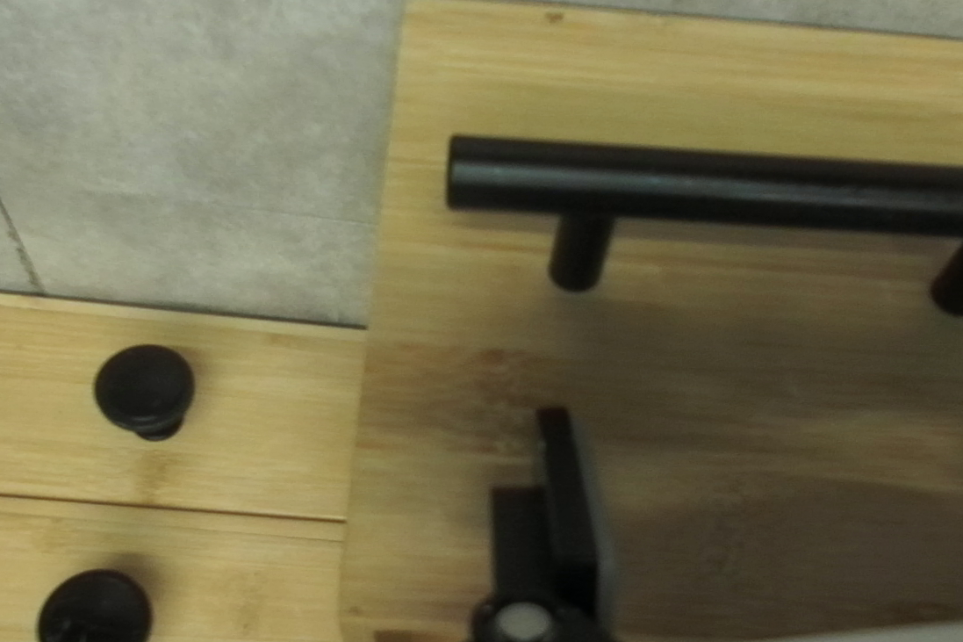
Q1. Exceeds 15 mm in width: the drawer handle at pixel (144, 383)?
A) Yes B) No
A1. A

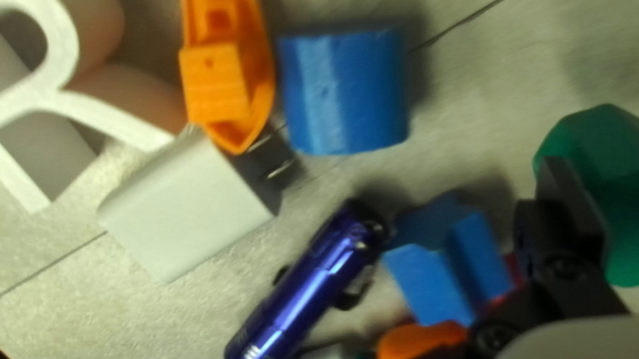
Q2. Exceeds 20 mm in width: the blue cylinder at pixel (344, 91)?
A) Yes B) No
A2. A

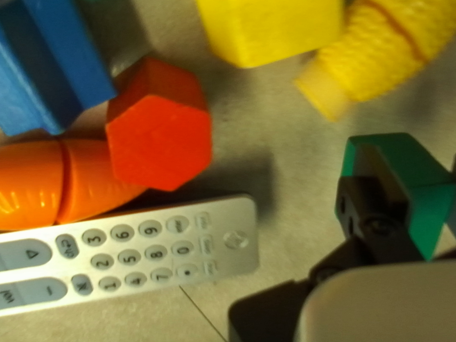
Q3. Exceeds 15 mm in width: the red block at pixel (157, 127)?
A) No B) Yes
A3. B

